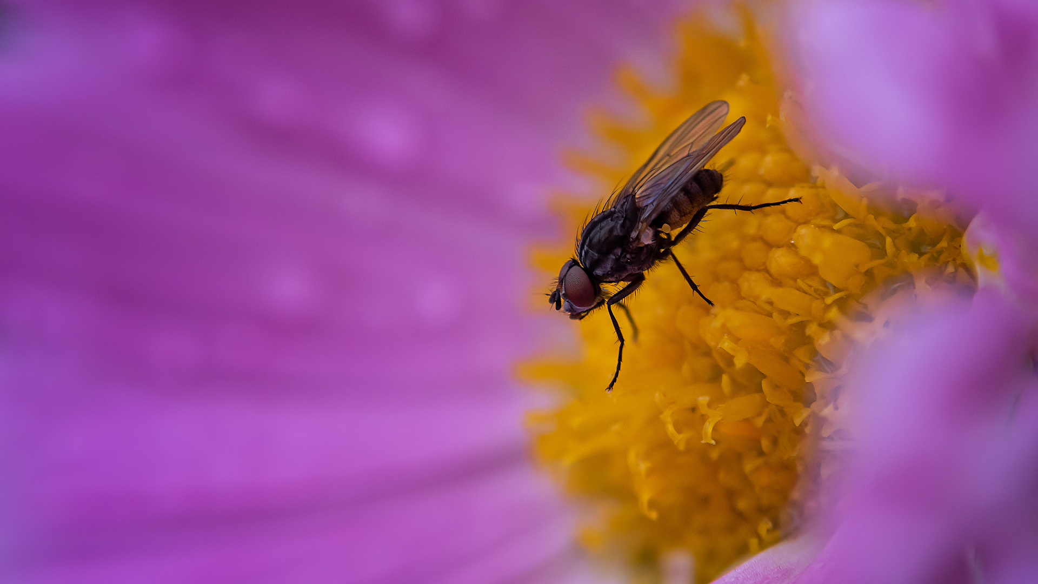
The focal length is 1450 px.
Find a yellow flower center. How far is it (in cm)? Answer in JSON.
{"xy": [741, 348], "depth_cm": 3.7}
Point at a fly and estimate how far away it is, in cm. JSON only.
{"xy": [650, 219], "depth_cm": 3.8}
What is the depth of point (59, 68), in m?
0.047
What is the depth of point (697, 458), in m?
0.039
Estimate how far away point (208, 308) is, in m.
0.050
